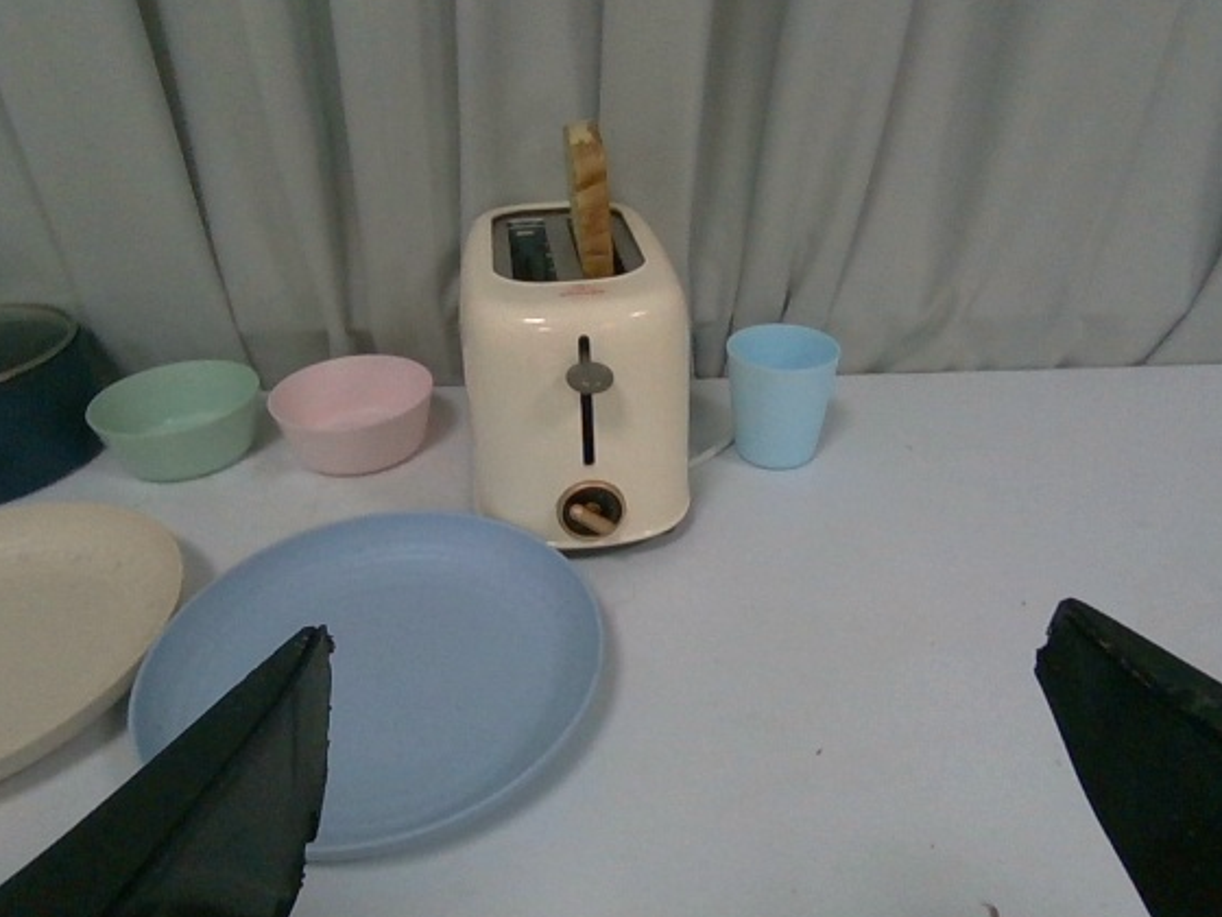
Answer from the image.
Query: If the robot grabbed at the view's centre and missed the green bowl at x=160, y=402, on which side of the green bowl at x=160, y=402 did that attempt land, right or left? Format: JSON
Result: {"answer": "right"}
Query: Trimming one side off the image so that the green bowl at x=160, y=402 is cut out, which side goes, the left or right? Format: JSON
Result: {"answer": "left"}
